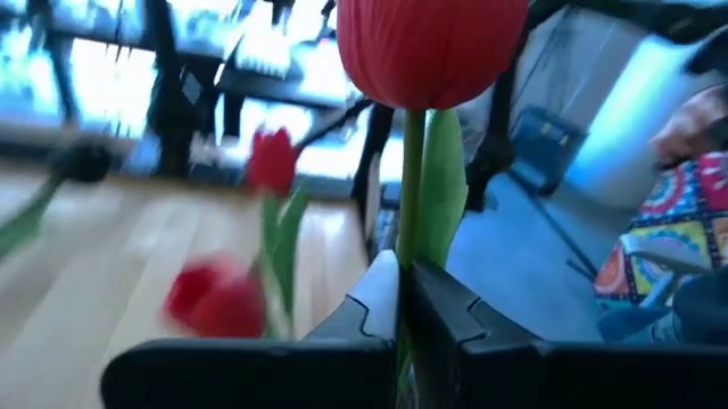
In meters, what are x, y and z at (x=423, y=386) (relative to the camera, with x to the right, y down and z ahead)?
(0.013, 0.041, 0.083)

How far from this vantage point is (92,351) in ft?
1.357

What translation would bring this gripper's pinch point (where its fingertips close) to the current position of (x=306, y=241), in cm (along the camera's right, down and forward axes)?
(-11.4, 3.8, 52.2)

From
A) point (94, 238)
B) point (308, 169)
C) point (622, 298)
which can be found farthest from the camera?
point (622, 298)

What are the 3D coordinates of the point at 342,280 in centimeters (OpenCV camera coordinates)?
(-3.8, 11.3, 58.0)

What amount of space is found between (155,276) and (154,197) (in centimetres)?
18.9

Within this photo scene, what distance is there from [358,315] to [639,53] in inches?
119.58

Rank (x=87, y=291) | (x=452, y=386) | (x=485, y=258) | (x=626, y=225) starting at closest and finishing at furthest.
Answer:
(x=452, y=386) < (x=87, y=291) < (x=485, y=258) < (x=626, y=225)

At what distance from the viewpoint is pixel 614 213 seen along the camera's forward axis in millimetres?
2758

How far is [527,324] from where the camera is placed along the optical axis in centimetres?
166.9

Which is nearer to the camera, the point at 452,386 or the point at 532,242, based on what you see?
the point at 452,386

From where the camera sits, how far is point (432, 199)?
0.352ft

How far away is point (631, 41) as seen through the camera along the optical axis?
2.371m

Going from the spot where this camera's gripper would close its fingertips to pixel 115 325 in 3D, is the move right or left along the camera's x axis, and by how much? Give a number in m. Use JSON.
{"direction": "left", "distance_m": 0.316}

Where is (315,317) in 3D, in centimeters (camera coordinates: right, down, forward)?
(-7.2, 15.3, 51.5)

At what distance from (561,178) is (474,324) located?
117.45 inches

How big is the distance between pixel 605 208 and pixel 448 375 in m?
3.258

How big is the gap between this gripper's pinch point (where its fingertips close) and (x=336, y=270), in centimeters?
49.3

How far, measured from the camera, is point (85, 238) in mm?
538

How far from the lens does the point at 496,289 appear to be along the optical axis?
1.818 meters

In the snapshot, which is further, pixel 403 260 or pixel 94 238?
pixel 94 238

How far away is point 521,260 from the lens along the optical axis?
2.053 m

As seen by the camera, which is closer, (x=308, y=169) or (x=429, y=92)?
(x=429, y=92)

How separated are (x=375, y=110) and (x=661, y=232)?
1.495m

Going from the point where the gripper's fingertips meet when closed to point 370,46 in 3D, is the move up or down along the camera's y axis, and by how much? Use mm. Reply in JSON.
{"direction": "up", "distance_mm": 58}

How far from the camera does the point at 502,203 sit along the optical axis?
252.3cm

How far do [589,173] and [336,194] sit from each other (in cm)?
264.9
